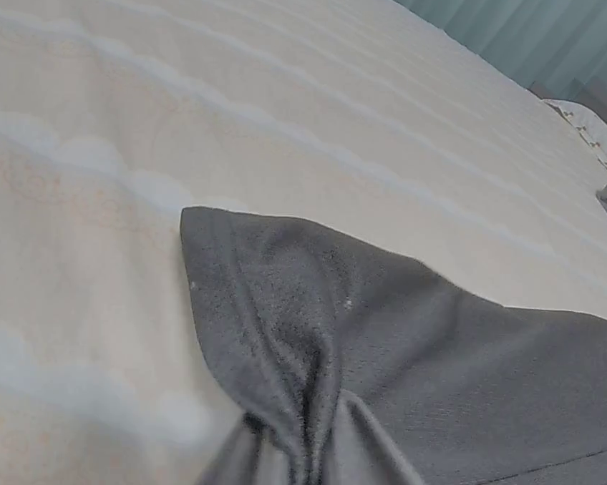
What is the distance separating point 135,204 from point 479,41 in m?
1.743

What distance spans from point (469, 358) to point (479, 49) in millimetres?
1713

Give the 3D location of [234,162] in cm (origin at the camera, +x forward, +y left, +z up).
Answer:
(16.2, 3.1, 3.5)

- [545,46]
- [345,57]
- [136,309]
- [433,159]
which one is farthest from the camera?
[545,46]

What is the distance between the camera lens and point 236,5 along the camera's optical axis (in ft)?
0.963

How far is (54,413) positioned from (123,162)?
0.091 meters

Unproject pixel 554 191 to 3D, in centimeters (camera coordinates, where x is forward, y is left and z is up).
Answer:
(41.7, -32.1, 6.0)

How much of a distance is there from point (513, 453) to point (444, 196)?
0.533 feet

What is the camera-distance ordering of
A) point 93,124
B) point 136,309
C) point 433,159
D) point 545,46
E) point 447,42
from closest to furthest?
point 136,309
point 93,124
point 433,159
point 447,42
point 545,46

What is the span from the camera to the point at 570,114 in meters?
1.193

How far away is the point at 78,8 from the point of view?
0.577ft

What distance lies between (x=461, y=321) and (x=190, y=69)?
192 mm

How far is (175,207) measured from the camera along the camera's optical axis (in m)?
0.131

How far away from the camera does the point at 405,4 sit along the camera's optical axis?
1.313m

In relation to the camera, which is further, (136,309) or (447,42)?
(447,42)

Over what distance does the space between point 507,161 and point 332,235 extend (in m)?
0.339

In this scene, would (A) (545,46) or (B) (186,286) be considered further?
(A) (545,46)

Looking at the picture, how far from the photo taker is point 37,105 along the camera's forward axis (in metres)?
0.123

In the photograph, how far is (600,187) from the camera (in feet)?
2.225

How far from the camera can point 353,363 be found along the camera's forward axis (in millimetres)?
123

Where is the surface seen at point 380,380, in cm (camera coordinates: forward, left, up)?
(12.5, -2.6, -4.8)

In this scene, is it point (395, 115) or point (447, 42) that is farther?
point (447, 42)

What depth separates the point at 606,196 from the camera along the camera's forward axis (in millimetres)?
560
